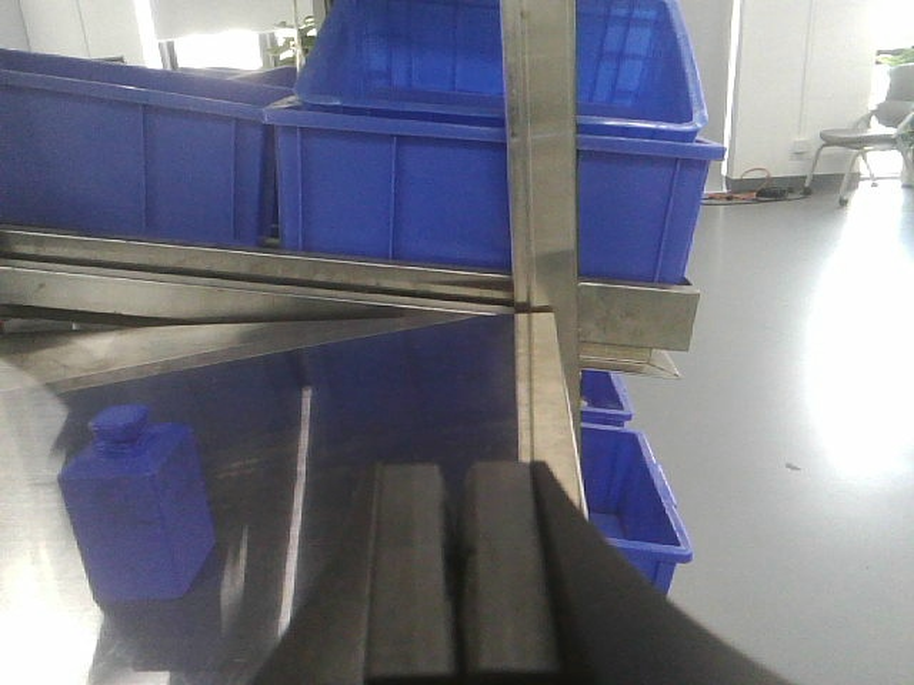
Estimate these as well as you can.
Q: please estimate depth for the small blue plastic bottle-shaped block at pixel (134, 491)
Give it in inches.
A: about 12.5in
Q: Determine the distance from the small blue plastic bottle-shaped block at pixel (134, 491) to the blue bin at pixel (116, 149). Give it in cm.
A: about 59.2cm
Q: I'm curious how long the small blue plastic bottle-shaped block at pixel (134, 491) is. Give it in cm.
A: about 9.2cm
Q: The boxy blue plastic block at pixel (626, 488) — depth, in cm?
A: about 126.4cm
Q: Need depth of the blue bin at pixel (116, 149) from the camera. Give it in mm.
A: about 792mm
